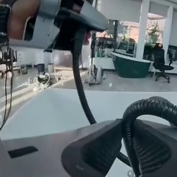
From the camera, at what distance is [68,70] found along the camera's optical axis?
3.110 m

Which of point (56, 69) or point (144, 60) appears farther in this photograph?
point (56, 69)

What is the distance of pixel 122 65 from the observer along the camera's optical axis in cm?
255.0

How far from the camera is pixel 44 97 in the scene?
34.17 inches

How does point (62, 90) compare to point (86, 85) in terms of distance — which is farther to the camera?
point (86, 85)

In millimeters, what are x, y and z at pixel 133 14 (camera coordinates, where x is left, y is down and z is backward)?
(-1251, -2406, -2353)

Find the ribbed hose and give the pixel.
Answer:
(162, 104)

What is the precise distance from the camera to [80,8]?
147mm

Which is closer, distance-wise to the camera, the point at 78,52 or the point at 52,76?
the point at 78,52

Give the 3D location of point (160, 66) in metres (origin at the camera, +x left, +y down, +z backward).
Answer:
(-2.057, -0.614, -2.264)

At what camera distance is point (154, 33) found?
2409mm

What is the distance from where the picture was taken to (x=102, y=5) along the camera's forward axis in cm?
252.0

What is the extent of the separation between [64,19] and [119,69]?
8.921ft

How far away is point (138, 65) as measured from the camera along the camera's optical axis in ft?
7.746

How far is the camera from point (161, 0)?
1.755 meters

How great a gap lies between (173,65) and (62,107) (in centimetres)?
375.4

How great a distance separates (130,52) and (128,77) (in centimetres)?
103.0

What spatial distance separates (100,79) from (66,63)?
1.279 m
